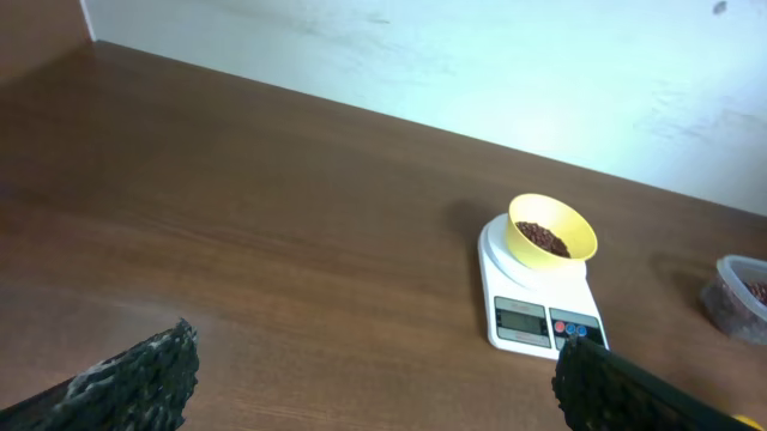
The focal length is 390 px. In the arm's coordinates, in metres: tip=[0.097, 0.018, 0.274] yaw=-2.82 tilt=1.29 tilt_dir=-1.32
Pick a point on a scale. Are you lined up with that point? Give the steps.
Scale: at (542, 310)
Where the gripper would land, going straight down: below the image
Offset right in the image ≈ 0.267 m
Offset up in the image ≈ 0.225 m
Image right, in the arm's axes = (cos(yaw), sin(yaw)) = (cos(-2.82), sin(-2.82)) = (-0.949, -0.316)
Image up, in the arm's axes = (-sin(yaw), cos(yaw)) = (0.316, -0.949)
Move = offset right × image right + offset up × image up = 0.267 × (-0.949, -0.316) + 0.225 × (0.316, -0.949) = (-0.182, -0.298) m
Goal = tip + move = (0.097, 0.018) + (-0.182, -0.298) = (-0.085, -0.280) m
Length of the move = √((-0.182)² + (-0.298)²) = 0.349 m
Lined up (within 0.02 m)? 0.349 ≥ 0.02, so no
